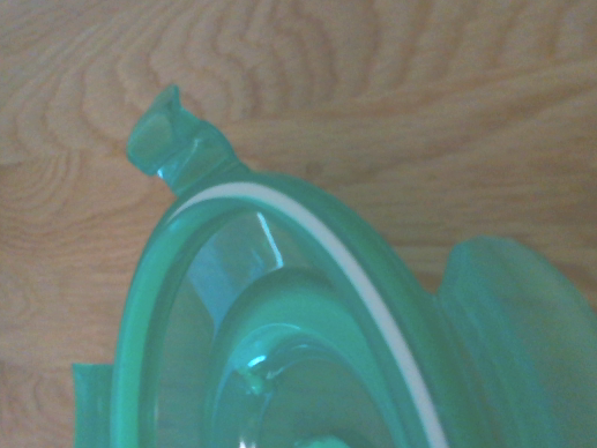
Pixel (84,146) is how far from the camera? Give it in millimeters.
approx. 278 millimeters

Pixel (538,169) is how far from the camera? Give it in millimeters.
approx. 136 millimeters

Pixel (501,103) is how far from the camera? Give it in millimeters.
approx. 141 millimeters

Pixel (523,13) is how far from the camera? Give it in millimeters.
approx. 138 millimeters

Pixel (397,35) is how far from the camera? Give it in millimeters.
approx. 161 millimeters

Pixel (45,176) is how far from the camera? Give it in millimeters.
approx. 305 millimeters

